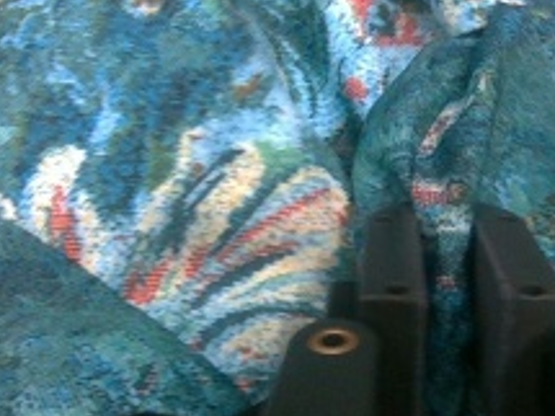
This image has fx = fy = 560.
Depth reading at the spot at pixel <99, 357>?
113 millimeters
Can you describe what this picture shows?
A black gripper is closing around a fold of crumpled blue-green fabric with cream and red patterns.
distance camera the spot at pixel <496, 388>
73 millimeters
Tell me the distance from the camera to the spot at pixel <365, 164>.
143 millimeters
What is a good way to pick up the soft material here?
Pinch a raised fold gently.
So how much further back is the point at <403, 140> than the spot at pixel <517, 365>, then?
67 millimeters
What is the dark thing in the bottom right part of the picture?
It is the black gripper, with its fingers around a fold of material.
